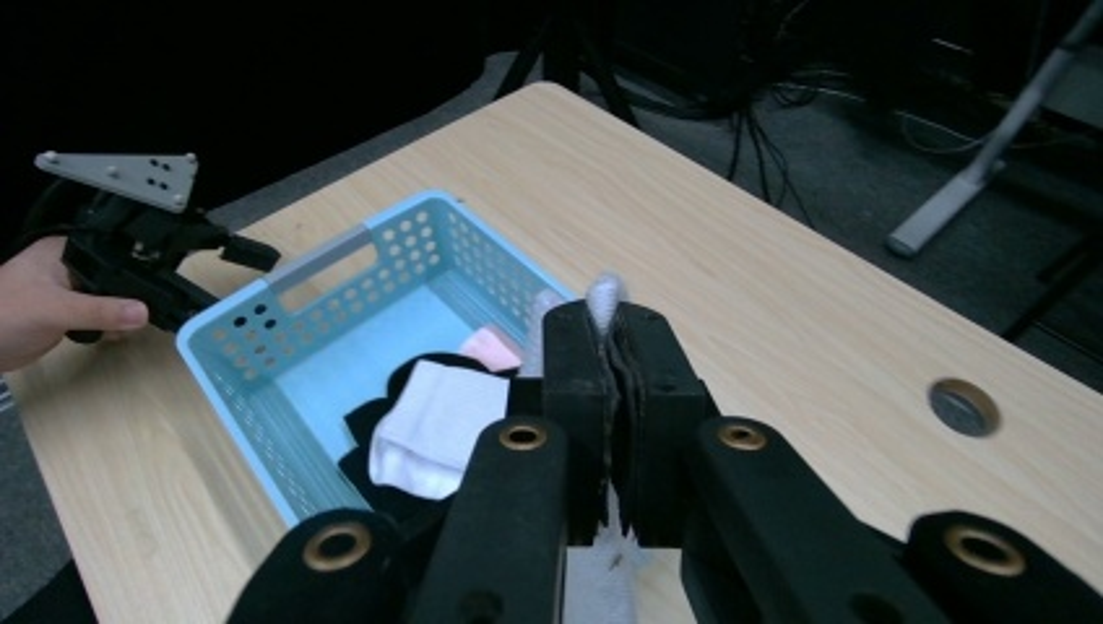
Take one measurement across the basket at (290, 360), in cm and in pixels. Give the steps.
Actual size ≈ 20.8 cm
Opposite edges: (234, 441), (524, 258)
Apparent size = √((524 − 234)² + (441 − 258)²) = 343 px
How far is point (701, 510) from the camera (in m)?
0.073
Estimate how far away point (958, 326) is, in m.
0.458
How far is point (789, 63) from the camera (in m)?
1.767
